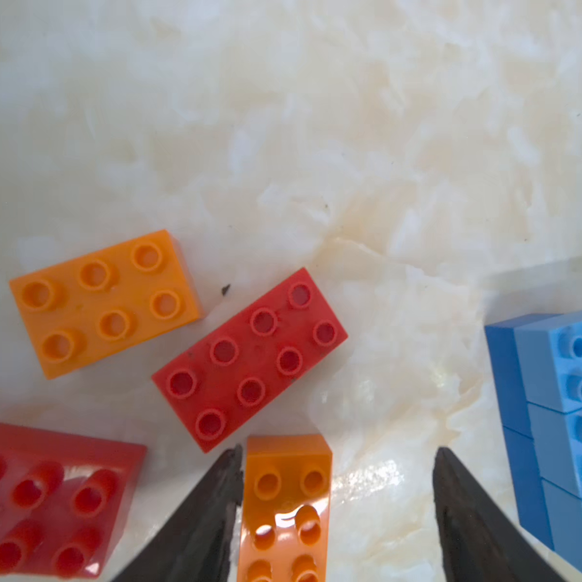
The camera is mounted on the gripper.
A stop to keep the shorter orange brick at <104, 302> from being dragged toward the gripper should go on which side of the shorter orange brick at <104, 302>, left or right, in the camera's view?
Right

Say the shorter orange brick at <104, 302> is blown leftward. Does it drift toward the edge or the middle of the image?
The edge

